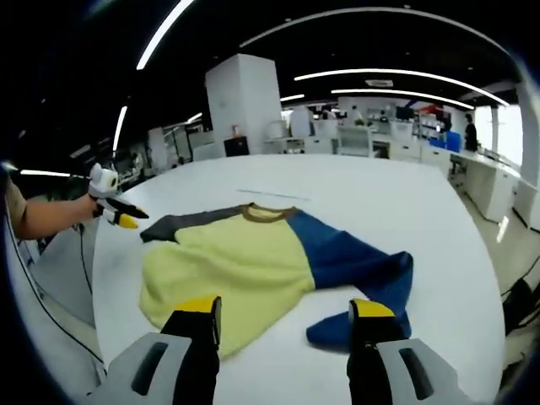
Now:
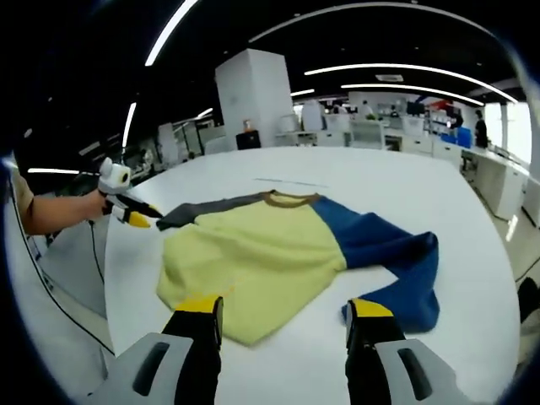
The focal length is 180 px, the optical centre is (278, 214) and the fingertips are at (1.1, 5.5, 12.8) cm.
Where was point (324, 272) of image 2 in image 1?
[293, 292]
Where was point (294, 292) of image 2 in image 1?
[261, 312]
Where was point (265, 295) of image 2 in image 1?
[234, 314]
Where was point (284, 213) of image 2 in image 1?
[260, 229]
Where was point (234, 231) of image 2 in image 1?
[209, 248]
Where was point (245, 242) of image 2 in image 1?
[219, 260]
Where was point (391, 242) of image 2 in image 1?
[363, 262]
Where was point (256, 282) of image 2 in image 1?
[227, 300]
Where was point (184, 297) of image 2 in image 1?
[161, 313]
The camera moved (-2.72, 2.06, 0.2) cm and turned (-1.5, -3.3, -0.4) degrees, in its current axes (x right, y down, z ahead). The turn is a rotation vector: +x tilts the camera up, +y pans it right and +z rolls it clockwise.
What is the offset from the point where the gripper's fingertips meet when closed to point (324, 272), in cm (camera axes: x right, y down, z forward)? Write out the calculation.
Same point in image 1: (293, 292)
Lens distortion: too large to triangulate
Estimated depth ≈ 20.7 cm
Right of the camera ≈ 5.7 cm
Down from the camera ≈ 7.1 cm
Offset = (right, down, depth) - fingertips = (5.7, 7.1, 20.7) - (1.1, 5.5, 12.8) = (4.6, 1.6, 7.9) cm
Is that point where the fingertips would close? no
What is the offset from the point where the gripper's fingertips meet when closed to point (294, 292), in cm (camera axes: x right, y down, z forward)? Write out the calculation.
Same point in image 1: (261, 312)
Lens distortion: too large to triangulate
Estimated depth ≈ 19.1 cm
Right of the camera ≈ 1.9 cm
Down from the camera ≈ 8.9 cm
Offset = (right, down, depth) - fingertips = (1.9, 8.9, 19.1) - (1.1, 5.5, 12.8) = (0.8, 3.4, 6.3) cm
Is that point where the fingertips would close? no
